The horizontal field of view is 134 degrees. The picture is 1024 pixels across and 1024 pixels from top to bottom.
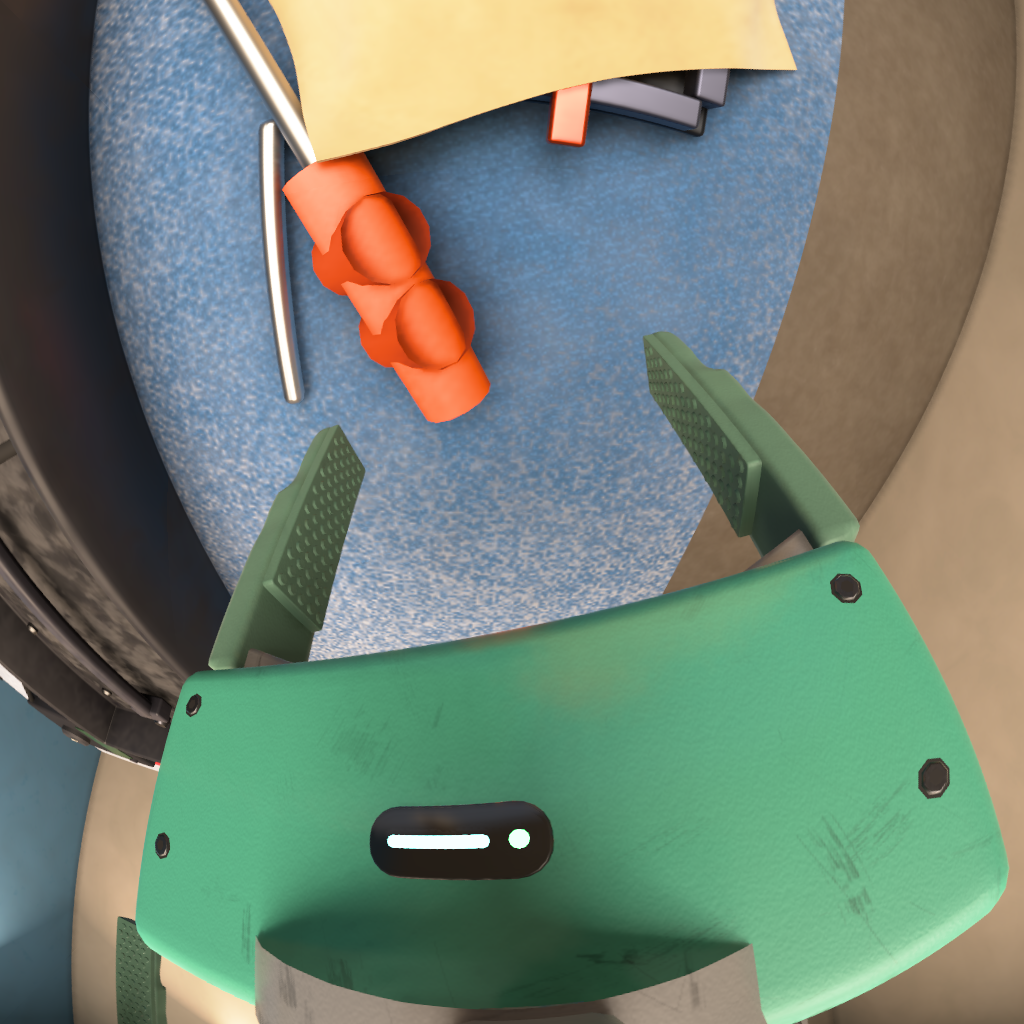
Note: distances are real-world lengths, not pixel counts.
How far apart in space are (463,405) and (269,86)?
0.524ft

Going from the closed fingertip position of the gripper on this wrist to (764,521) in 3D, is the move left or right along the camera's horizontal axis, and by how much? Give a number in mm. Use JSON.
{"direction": "right", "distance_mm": 59}

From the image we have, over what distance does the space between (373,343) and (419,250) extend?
0.140ft

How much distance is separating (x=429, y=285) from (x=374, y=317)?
2.5 centimetres

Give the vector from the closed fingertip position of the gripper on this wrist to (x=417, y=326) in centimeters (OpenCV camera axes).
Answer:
(-3.0, -3.6, 1.4)

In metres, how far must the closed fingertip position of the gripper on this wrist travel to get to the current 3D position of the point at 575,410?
0.09

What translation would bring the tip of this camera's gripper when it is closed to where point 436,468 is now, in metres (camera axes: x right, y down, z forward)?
(-0.036, 0.011, 0.102)

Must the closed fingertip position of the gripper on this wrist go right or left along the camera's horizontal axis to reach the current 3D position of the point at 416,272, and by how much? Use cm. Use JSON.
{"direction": "left", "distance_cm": 3.0}

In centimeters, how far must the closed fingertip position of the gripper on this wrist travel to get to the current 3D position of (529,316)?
7.3

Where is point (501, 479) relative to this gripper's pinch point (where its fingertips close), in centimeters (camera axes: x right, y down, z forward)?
(0.0, 1.7, 11.1)

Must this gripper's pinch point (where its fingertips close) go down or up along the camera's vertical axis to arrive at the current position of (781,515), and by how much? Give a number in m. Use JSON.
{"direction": "down", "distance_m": 0.036}

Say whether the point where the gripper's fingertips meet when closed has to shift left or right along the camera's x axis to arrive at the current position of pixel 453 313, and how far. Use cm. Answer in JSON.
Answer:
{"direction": "left", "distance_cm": 1.9}

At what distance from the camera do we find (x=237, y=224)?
0.457 feet

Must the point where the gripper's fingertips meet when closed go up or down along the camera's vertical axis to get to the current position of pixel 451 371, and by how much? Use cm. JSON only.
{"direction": "up", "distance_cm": 2.2}

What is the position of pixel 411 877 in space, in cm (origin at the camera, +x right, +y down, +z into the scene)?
(-1.0, 3.5, 3.1)

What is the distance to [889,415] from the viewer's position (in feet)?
3.53

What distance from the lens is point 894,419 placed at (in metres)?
1.09

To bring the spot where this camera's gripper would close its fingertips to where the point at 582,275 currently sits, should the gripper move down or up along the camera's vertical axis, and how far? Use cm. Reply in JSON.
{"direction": "up", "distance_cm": 7.0}

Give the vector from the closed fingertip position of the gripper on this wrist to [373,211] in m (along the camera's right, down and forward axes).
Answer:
(-0.043, -0.072, -0.016)

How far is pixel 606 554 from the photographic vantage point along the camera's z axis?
305 mm
